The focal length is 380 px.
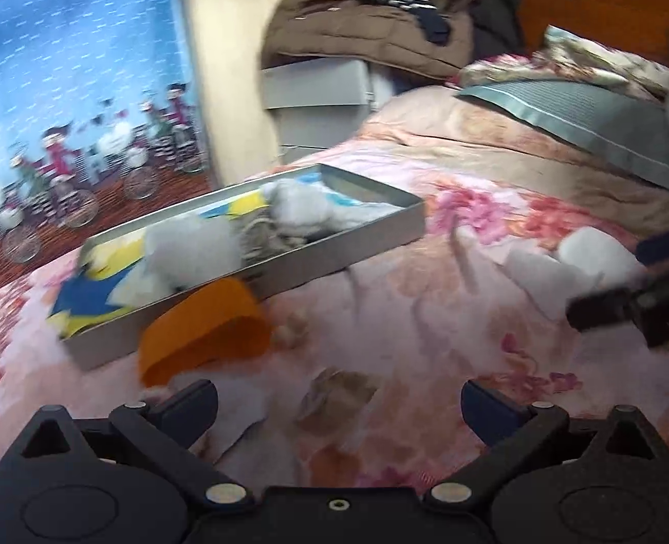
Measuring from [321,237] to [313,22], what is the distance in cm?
82.8

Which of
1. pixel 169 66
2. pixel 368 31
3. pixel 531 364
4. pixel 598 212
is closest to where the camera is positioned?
pixel 531 364

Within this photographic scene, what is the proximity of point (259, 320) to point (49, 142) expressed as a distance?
86.4cm

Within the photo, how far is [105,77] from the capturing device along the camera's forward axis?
77.5cm

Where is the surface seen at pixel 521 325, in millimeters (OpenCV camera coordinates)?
(130, 36, 242)

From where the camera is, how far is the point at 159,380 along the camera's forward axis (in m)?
0.24

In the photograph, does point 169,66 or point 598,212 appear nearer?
point 598,212

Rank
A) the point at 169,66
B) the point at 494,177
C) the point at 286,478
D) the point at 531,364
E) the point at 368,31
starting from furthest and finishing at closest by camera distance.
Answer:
the point at 169,66 → the point at 368,31 → the point at 494,177 → the point at 531,364 → the point at 286,478

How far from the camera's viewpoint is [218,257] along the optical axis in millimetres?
313

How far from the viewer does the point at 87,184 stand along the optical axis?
82.1cm

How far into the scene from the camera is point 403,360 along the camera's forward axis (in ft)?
0.76

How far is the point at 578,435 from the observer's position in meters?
0.07

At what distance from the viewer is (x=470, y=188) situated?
0.46 meters

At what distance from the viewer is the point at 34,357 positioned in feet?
0.88

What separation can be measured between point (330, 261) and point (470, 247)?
131 millimetres

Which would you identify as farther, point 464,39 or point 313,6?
point 313,6

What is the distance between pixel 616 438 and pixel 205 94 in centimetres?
124.1

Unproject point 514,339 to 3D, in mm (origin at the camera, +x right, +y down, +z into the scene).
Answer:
(119, 44, 232)

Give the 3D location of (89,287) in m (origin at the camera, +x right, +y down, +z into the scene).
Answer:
(-0.266, 0.014, 0.355)

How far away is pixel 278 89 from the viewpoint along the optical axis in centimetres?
109.1

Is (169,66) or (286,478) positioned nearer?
(286,478)

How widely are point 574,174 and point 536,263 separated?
0.34 m

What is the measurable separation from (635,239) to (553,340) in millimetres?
216
